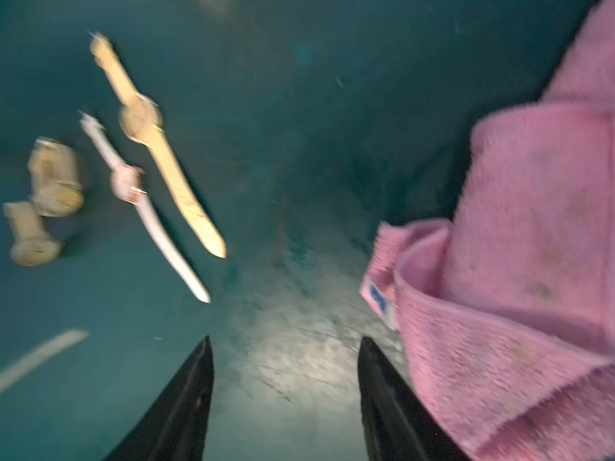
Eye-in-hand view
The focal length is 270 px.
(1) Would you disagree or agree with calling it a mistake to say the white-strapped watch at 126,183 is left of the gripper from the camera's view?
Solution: disagree
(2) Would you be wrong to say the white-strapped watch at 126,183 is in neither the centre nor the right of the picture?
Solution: no
